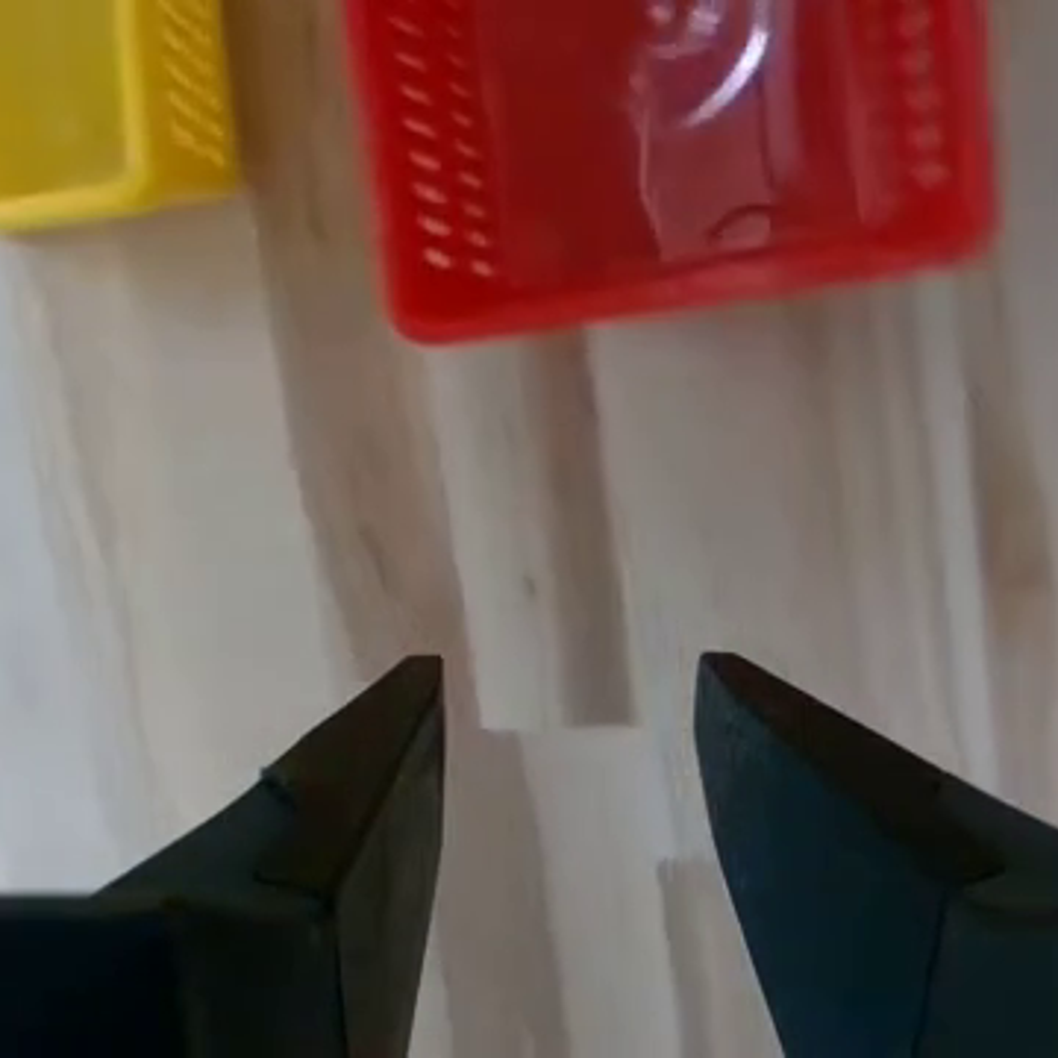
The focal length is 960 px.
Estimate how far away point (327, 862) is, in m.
0.061
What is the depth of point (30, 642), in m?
0.307
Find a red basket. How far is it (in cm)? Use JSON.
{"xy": [648, 157], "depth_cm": 23.7}
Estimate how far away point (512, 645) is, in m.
0.267
